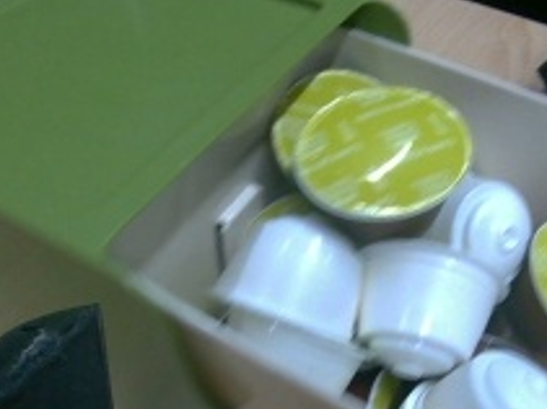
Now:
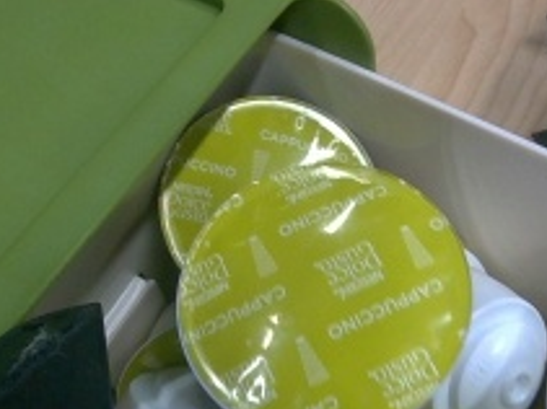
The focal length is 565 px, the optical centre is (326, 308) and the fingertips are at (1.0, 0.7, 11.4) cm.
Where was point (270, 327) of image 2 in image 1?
[352, 163]
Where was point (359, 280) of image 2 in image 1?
[403, 139]
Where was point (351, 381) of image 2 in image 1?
[400, 188]
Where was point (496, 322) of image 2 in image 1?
[493, 194]
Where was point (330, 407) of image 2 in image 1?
[388, 201]
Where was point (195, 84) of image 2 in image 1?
[297, 49]
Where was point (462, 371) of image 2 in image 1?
[471, 219]
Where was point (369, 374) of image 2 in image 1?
[410, 184]
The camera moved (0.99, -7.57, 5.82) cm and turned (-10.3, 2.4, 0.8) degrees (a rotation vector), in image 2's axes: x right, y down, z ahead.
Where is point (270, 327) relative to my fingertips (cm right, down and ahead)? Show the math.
Match in image 1: (352, 163)
Lens distortion: small
With the camera's turn undone = (352, 163) rotated by (10.3, -2.4, -0.8) degrees = (326, 48)
Disparity in y = 48 - 327 = -279 px
Pixels from centre = 48 - 308 = -260 px
Depth = (focal length * move down - pixels from centre * move ahead) / disparity = (565 * (-7.57) - (-260) * 5.82) / (-279) = (-4277.05 - (-1513.2)) / (-279) = -2763.85 / (-279) = 9.9 cm
Right of the camera = (x - centre x) * depth / focal length = (270 - 326) * 9.9 / 565 = -1.0 cm
Down from the camera = (y - centre y) * depth / focal length = (327 - 308) * 9.9 / 565 = 0.3 cm
Offset = (right, down, depth) - fingertips = (-1.0, 0.3, 9.9) - (1.0, 0.7, 11.4) = (-2.0, -0.4, -1.5) cm
Between the fingers? yes
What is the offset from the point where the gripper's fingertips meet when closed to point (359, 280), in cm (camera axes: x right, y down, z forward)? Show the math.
Match in image 1: (403, 139)
Lens distortion: small
With the camera's turn undone = (403, 139) rotated by (10.3, -2.4, -0.8) degrees = (381, 21)
Disparity in y = 21 - 280 = -259 px
Pixels from centre = 21 - 308 = -287 px
Depth = (focal length * move down - pixels from centre * move ahead) / disparity = (565 * (-7.57) - (-287) * 5.82) / (-259) = (-4277.05 - (-1670.34)) / (-259) = -2606.71 / (-259) = 10.1 cm
Right of the camera = (x - centre x) * depth / focal length = (359 - 326) * 10.1 / 565 = 0.6 cm
Down from the camera = (y - centre y) * depth / focal length = (280 - 308) * 10.1 / 565 = -0.5 cm
Offset = (right, down, depth) - fingertips = (0.6, -0.5, 10.1) - (1.0, 0.7, 11.4) = (-0.4, -1.2, -1.3) cm
Between the fingers? maybe
